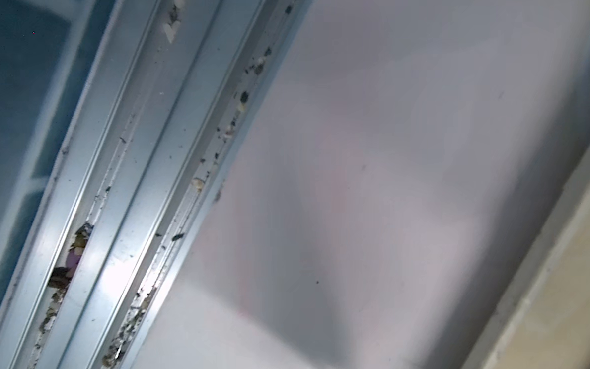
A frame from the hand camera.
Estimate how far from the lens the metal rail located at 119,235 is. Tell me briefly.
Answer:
Roughly 0.13 meters from the viewpoint.
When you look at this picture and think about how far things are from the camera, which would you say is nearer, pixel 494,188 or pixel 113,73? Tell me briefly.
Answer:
Pixel 494,188 is nearer.
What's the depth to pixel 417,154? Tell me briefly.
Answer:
The camera is 0.09 meters from pixel 417,154.
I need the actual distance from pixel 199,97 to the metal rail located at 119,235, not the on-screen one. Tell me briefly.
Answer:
Close to 0.06 meters.
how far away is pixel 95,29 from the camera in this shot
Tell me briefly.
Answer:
It's about 0.14 meters away.
